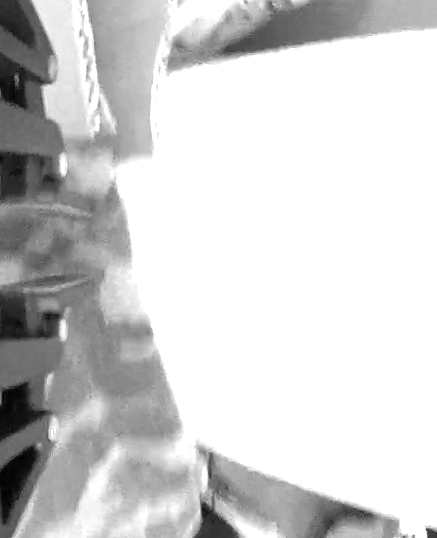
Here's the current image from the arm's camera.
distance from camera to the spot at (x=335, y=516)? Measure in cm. 49.4 cm
